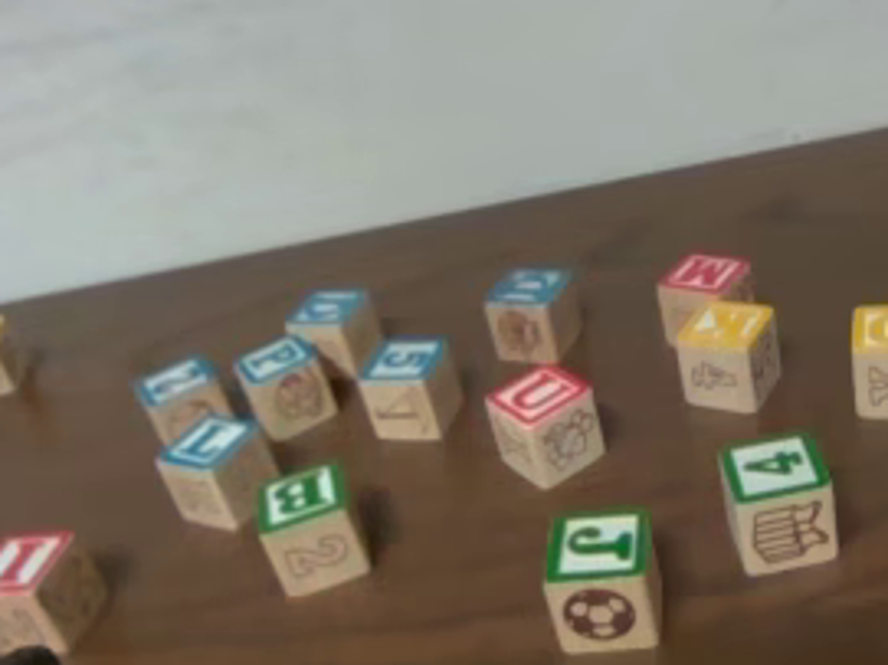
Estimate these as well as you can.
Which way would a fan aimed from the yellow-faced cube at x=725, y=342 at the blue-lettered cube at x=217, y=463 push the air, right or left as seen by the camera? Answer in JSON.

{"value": "left"}

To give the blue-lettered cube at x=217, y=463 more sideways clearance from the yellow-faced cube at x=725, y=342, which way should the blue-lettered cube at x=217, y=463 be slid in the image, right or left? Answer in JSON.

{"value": "left"}

